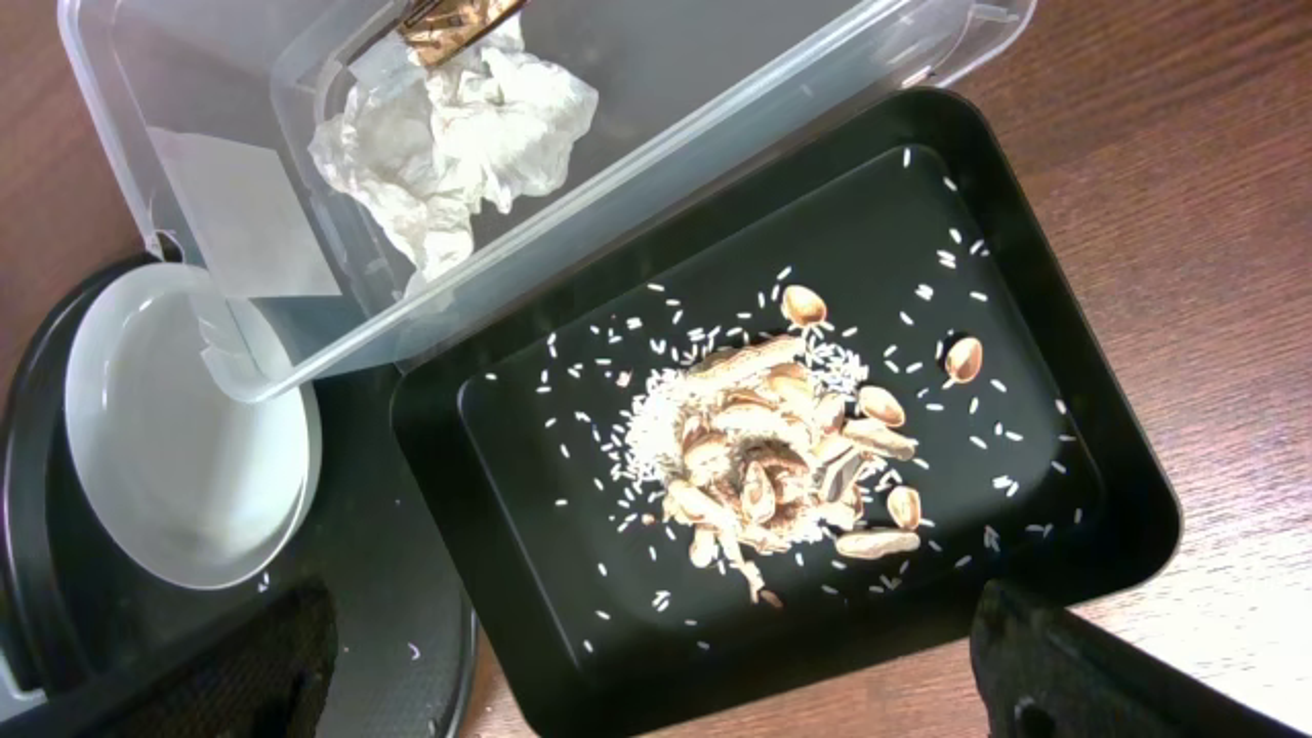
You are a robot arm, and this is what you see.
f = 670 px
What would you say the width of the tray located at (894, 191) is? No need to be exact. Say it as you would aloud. Twenty-eight centimetres
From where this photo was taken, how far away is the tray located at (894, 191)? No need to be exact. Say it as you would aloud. Twenty-seven centimetres
